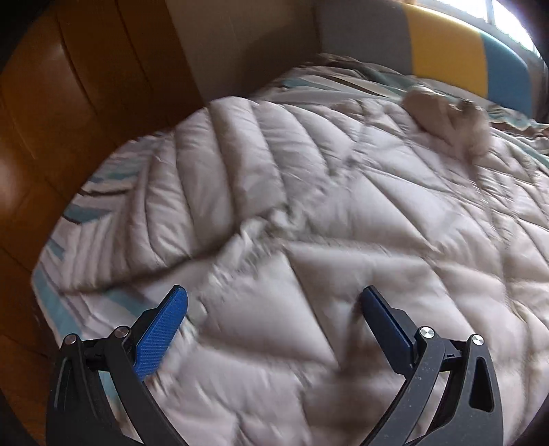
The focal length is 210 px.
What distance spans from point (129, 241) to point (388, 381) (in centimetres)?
24.2

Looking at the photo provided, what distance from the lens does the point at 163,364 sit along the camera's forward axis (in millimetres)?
103

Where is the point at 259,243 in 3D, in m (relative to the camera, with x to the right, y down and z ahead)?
(-0.011, 0.011, 0.155)

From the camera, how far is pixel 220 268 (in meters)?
0.149

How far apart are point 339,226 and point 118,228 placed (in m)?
0.250

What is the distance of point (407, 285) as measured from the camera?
0.341 feet

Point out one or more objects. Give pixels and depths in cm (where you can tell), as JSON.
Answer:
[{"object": "headboard", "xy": [446, 55]}, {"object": "wooden wall panel", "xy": [62, 113]}, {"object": "pale quilted jacket", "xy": [343, 213], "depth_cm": 14.8}]

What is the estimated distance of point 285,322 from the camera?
0.112 meters

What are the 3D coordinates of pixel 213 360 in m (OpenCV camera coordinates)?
(-0.037, 0.079, 0.105)

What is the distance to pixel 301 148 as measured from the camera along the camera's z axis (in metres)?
0.197

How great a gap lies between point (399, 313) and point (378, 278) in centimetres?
3.5

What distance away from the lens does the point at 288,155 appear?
0.192 m

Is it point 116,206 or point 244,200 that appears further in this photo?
point 116,206

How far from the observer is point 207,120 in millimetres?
197

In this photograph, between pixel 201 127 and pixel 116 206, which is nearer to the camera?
pixel 201 127

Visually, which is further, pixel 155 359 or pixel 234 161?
pixel 234 161

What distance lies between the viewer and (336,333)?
0.101m
